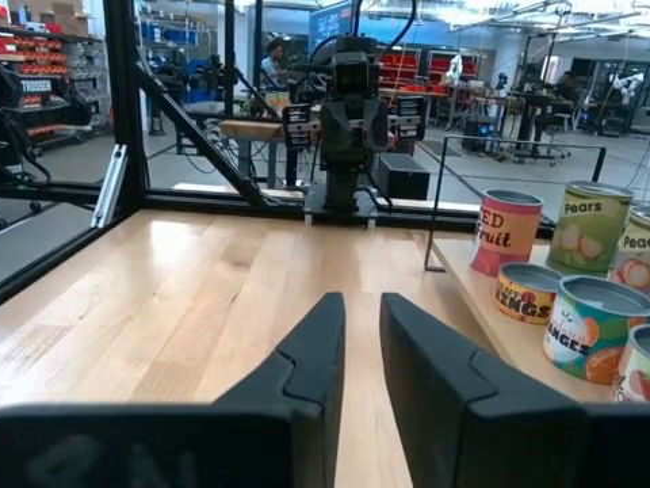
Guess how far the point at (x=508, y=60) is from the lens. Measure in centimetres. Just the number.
471

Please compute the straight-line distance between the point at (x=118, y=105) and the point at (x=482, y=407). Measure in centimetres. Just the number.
77

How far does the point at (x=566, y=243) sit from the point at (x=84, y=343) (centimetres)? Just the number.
51

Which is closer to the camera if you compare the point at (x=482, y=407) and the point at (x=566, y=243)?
point at (x=482, y=407)

